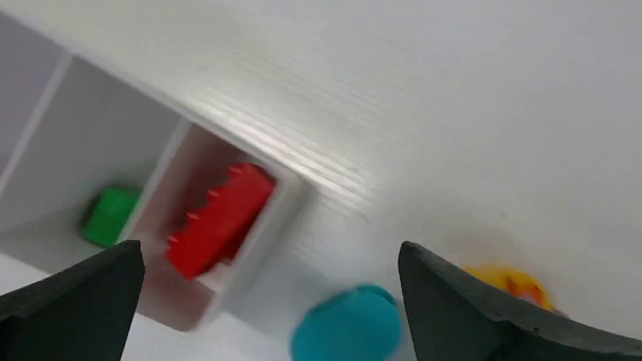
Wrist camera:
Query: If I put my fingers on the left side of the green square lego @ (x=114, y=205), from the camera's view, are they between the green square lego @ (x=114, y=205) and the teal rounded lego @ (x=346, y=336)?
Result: no
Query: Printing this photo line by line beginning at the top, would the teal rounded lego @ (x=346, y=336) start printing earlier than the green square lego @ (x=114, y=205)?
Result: no
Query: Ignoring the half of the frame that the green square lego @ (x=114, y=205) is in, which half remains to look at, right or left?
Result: right
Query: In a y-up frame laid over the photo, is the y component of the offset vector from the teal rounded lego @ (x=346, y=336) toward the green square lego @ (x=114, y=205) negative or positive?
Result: positive
